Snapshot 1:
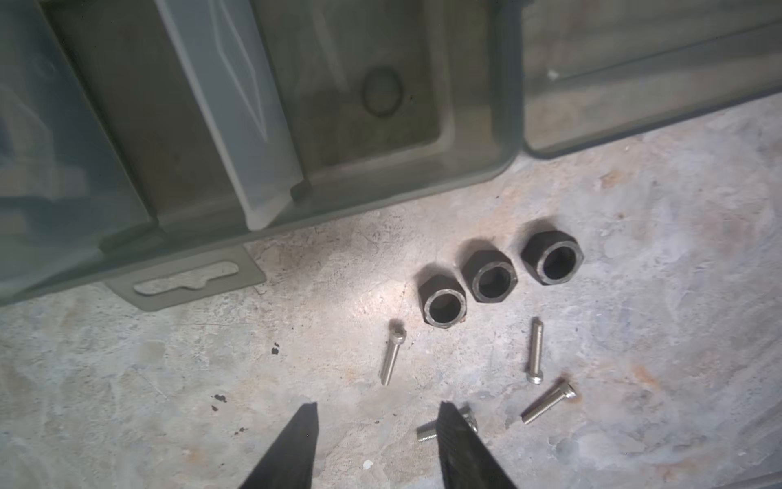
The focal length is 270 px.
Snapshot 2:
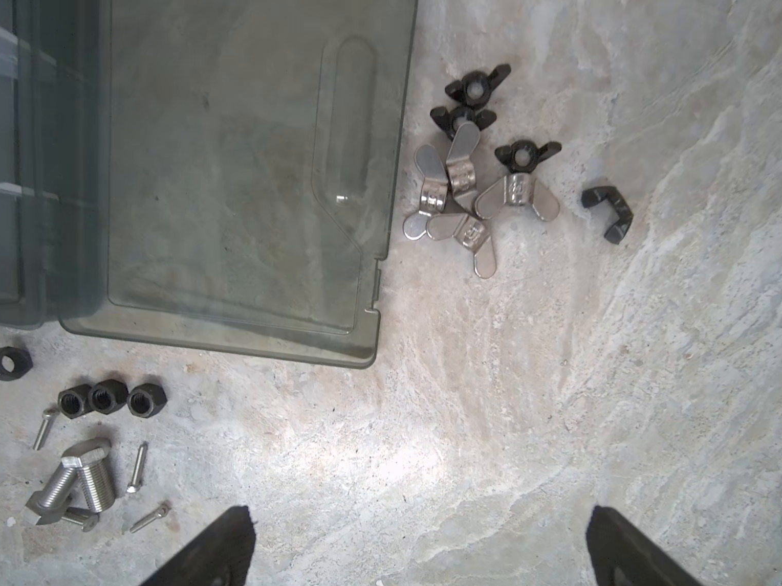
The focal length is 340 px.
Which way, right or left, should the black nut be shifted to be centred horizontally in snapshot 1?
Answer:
left
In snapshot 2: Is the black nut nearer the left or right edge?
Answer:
left
